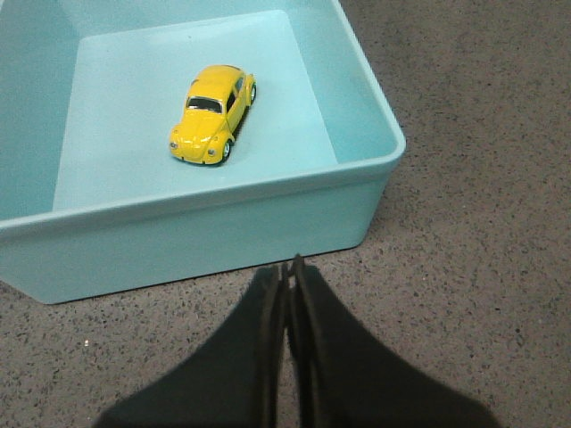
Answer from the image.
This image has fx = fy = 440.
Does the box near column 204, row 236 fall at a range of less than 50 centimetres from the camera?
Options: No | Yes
Yes
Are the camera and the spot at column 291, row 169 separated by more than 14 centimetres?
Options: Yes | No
Yes
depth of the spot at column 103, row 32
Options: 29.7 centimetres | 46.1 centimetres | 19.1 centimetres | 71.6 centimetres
46.1 centimetres
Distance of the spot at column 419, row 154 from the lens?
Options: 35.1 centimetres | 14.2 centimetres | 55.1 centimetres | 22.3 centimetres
35.1 centimetres
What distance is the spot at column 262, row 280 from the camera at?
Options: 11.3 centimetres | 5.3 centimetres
11.3 centimetres
